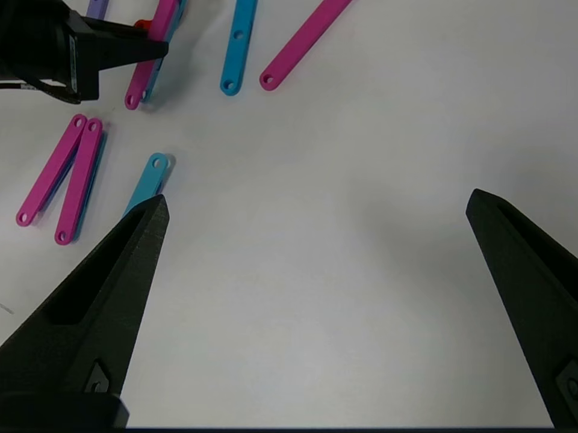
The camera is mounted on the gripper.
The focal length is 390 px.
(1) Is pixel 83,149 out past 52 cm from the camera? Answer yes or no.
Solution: no
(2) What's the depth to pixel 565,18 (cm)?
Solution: 29.5
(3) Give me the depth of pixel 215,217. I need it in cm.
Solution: 34.4
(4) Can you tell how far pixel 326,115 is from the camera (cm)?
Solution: 33.4
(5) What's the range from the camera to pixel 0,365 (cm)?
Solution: 7.1
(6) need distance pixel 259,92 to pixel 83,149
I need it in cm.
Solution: 18.5
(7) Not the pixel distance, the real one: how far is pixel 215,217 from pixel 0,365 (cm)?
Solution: 27.4
